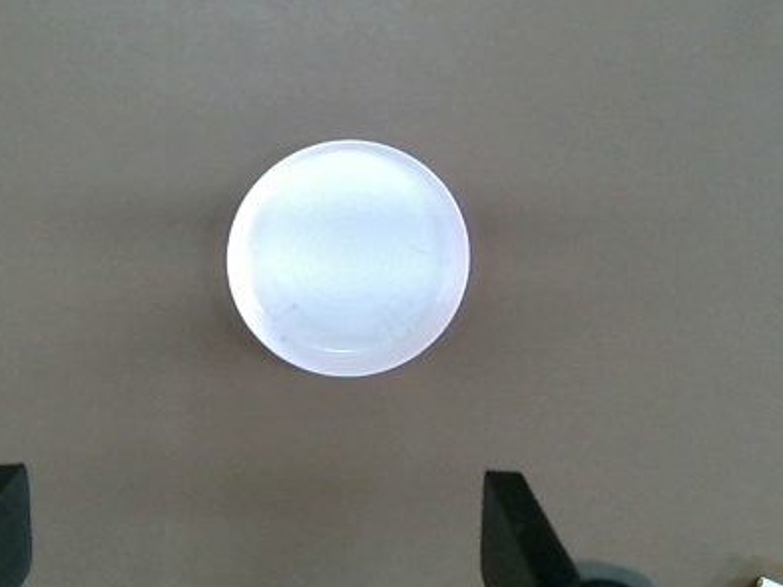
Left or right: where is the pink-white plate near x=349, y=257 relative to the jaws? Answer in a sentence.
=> The answer is right.
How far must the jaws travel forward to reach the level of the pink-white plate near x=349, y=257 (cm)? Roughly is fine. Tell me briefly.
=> Looks like 44 cm.
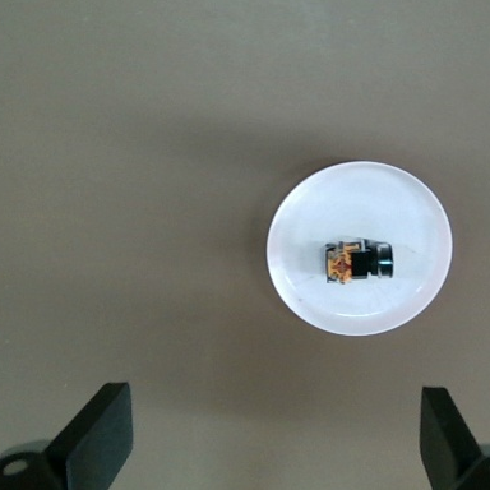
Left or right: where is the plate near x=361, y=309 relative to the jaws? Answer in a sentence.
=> The answer is right.
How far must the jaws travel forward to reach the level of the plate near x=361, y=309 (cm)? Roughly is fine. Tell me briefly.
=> Looks like 35 cm.
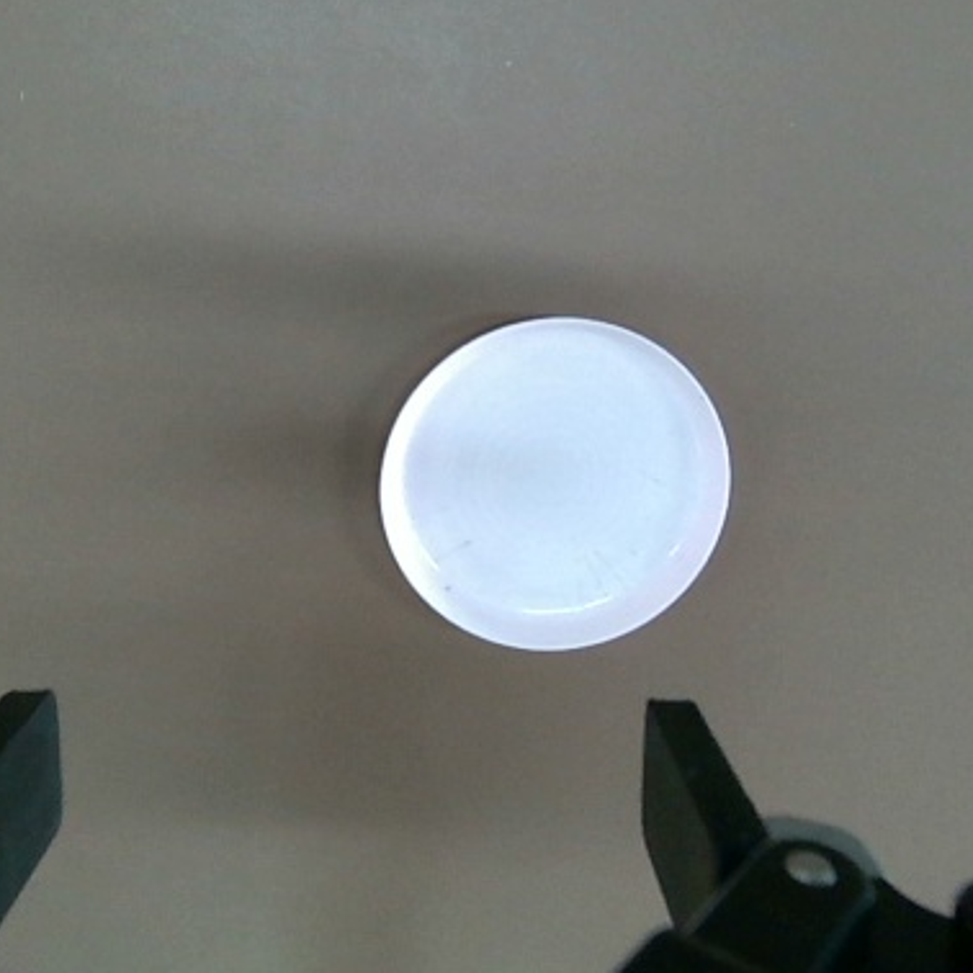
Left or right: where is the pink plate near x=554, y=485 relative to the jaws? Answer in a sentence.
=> The answer is right.
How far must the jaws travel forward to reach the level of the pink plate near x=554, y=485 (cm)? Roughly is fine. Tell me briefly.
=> Looks like 37 cm.
